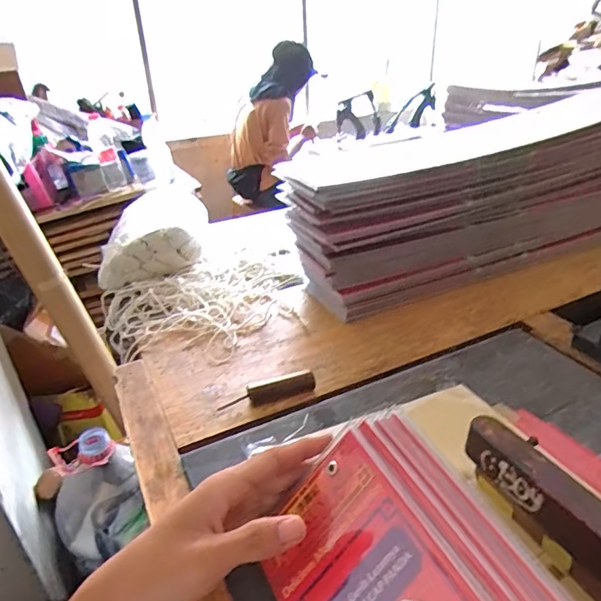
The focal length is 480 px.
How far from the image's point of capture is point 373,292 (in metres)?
0.581

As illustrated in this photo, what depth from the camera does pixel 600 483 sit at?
1.231 ft

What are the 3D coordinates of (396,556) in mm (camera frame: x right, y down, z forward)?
(51, 137, 257)

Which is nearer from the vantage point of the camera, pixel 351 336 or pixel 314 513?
pixel 314 513

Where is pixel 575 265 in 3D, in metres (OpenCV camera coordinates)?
(0.390, -0.050, 0.681)

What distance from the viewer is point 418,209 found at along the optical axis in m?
0.586

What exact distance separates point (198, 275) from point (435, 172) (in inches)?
13.80

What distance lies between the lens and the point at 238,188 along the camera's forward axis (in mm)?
2420

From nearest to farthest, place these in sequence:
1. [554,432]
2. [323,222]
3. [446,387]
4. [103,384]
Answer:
[554,432], [446,387], [323,222], [103,384]

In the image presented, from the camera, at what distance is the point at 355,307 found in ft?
1.906

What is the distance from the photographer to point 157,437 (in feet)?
1.410

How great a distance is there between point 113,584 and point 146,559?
25 millimetres

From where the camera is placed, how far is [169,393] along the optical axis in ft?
1.586

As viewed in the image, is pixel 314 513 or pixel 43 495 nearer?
pixel 314 513

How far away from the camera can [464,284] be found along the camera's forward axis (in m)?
0.612

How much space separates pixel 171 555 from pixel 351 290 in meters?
0.371

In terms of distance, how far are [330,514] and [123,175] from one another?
1.503 metres

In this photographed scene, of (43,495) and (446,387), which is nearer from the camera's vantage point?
(446,387)

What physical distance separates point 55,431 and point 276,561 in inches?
50.55

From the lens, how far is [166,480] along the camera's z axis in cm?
39.0

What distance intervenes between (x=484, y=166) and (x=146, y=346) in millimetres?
471

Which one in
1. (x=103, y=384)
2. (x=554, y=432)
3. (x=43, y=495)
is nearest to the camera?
(x=554, y=432)

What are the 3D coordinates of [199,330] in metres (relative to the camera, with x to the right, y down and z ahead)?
(-0.121, 0.036, 0.575)
